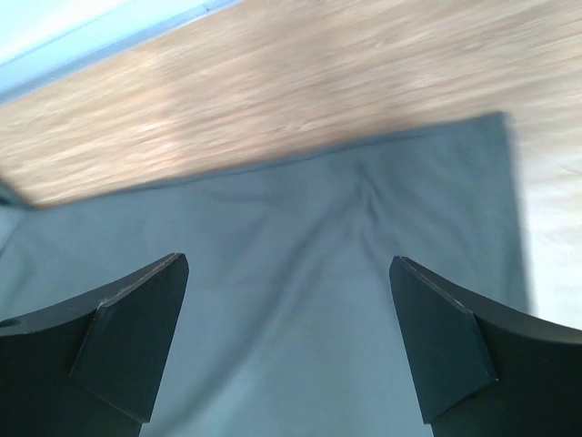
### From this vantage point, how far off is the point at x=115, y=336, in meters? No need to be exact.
0.09 m

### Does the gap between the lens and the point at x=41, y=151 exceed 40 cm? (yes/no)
No

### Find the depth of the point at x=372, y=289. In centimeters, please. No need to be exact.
23 cm

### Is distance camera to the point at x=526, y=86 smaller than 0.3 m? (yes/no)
Yes

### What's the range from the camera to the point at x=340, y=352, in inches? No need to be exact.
10 in

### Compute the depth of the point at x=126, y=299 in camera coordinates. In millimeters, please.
95 mm

